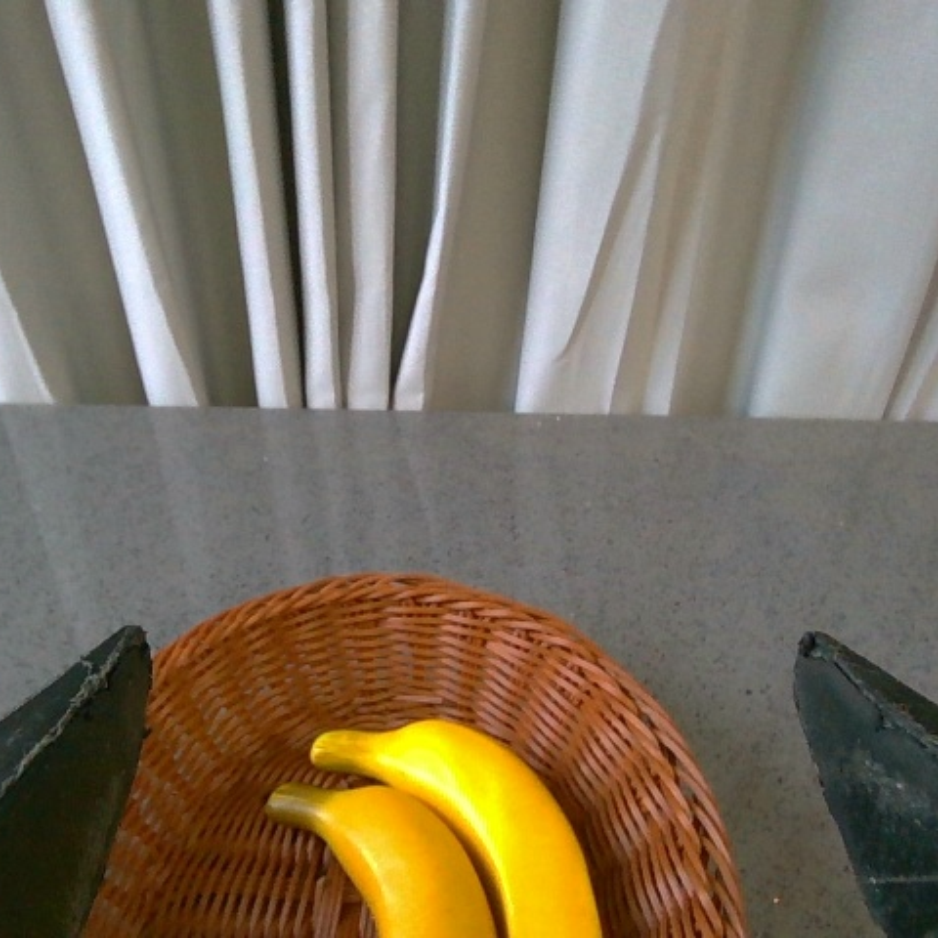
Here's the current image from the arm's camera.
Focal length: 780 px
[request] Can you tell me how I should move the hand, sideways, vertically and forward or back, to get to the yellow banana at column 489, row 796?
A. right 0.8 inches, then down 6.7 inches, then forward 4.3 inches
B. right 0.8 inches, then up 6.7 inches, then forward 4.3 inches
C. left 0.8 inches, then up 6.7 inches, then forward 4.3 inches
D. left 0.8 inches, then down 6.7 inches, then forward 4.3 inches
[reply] A
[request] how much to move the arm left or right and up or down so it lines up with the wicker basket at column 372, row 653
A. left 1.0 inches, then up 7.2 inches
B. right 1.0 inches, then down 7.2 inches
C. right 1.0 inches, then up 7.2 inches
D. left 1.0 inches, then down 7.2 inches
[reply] D
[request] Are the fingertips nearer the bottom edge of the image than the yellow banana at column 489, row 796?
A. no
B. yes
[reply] A
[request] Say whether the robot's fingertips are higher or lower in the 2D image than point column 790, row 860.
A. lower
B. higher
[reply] B
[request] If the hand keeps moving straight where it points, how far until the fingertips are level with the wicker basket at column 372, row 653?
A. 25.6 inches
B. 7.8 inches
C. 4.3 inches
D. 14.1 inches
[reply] B
